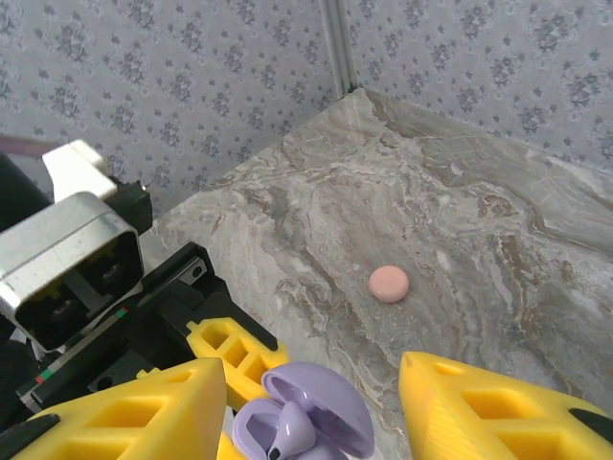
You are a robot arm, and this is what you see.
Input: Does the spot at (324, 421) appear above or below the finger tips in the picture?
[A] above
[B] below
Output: B
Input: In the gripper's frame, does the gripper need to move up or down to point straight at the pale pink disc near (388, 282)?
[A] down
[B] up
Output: A
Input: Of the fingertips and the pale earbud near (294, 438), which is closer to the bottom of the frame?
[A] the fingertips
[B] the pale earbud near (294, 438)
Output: B
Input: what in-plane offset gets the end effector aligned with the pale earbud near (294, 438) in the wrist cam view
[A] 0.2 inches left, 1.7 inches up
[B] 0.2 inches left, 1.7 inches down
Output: B
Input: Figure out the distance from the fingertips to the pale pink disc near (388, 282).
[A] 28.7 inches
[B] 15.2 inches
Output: B
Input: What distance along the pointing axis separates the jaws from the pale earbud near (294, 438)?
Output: 0.5 inches
